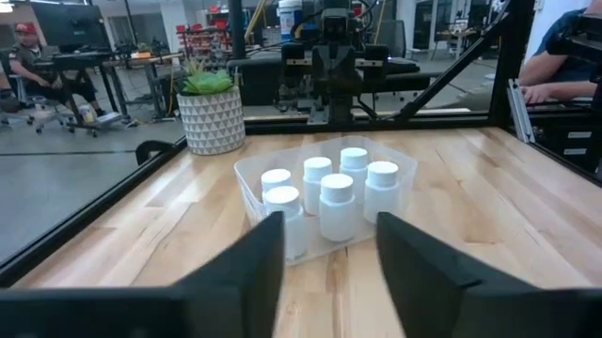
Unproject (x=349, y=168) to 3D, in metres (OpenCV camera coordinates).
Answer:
(0.059, -0.005, 0.396)

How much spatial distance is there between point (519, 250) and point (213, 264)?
0.360 meters

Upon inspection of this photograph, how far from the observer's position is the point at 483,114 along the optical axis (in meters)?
0.718

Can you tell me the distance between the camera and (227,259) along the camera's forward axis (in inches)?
2.76

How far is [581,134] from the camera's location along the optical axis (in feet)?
2.413

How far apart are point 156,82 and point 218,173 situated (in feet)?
11.741

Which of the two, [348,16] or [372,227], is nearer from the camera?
[372,227]

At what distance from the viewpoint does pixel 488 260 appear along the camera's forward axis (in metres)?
0.310

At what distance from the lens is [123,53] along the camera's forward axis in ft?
11.255

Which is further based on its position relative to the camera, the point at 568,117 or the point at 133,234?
the point at 568,117

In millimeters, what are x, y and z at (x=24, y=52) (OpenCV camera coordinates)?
(-2744, -1188, 2972)

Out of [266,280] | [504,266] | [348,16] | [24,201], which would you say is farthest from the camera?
[24,201]

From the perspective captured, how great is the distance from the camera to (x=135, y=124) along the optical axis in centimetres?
350.2

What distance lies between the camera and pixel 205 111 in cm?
63.6

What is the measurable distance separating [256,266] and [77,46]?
4.149 meters

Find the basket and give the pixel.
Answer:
(246, 182)

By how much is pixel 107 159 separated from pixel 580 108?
120.33 inches

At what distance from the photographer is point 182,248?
0.361m
